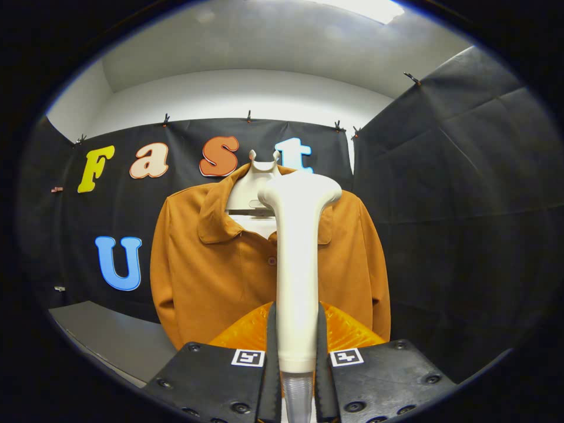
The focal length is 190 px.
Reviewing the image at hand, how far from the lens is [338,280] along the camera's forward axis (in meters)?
0.289

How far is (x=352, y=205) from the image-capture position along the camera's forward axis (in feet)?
1.152

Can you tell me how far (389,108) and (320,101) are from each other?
25.32 inches

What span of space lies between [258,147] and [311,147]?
316 mm

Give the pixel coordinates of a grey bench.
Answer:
(106,338)

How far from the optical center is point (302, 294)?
0.371ft

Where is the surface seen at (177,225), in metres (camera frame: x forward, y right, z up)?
(0.299, -0.183, -0.025)

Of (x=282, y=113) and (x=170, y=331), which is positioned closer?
(x=170, y=331)

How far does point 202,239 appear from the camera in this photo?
0.290m

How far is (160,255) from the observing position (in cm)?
28.2

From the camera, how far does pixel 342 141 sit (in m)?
1.173

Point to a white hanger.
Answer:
[250,191]

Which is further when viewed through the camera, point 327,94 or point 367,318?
point 327,94

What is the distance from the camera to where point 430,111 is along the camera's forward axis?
1.601ft

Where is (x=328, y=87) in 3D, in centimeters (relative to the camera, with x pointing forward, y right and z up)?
(133.4, 37.5, 127.2)

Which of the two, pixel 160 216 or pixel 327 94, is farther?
pixel 327 94

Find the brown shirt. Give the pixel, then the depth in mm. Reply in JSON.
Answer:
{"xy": [218, 275], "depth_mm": 275}

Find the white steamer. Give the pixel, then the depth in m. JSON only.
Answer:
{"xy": [297, 258], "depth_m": 0.129}

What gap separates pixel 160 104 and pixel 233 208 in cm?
129.1

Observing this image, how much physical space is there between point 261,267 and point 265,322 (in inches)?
7.37

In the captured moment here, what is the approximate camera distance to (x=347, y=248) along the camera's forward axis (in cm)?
30.9
